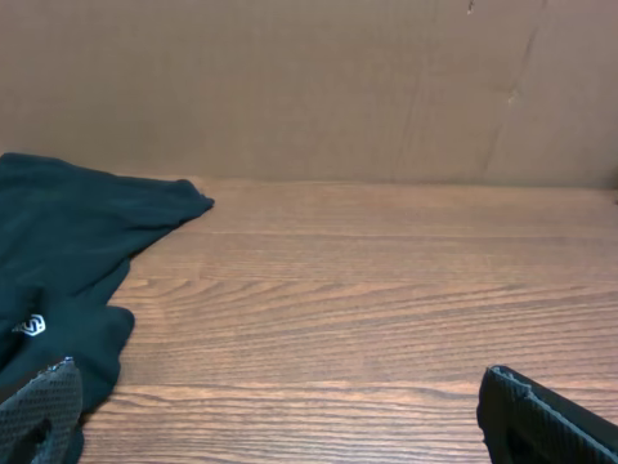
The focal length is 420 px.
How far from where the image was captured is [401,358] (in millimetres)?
331

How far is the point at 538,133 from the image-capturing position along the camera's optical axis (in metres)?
0.637

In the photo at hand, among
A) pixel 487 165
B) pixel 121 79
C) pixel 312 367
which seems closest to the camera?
pixel 312 367

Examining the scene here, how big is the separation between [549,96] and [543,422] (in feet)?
2.126

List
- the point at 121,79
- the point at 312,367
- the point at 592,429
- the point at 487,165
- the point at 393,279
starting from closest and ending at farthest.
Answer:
1. the point at 592,429
2. the point at 312,367
3. the point at 393,279
4. the point at 121,79
5. the point at 487,165

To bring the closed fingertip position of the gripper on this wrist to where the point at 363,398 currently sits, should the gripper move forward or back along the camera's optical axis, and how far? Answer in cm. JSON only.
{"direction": "forward", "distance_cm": 20.0}

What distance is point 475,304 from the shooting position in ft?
1.315

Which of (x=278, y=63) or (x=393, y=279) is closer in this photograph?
(x=393, y=279)

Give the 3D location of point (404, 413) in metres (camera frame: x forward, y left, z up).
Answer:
(0.289, -0.065, -0.124)

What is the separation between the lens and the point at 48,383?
0.080 m

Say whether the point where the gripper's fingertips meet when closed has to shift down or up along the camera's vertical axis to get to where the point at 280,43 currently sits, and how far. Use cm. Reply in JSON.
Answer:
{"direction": "up", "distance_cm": 26.6}

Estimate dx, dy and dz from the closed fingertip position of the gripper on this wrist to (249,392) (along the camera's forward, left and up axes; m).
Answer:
(0.194, 0.035, -0.078)

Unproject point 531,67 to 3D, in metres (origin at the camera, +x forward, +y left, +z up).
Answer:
(0.579, -0.298, 0.221)

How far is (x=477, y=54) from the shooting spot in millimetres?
556

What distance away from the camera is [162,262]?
0.410 m

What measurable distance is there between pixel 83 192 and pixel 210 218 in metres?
0.154

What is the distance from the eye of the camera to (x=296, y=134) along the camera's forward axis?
583 millimetres

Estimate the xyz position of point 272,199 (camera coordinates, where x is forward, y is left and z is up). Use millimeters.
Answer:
(557, 50, 44)

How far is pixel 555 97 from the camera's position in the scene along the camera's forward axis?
0.609m

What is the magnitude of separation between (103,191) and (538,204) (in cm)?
59.5

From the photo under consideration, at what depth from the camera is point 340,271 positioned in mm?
427

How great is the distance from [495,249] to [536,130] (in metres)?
0.248

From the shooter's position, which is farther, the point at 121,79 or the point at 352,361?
the point at 121,79

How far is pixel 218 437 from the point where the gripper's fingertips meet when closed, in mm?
194

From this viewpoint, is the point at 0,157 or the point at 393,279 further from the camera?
the point at 0,157

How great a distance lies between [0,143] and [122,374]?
437 millimetres

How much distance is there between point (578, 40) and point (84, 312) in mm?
666
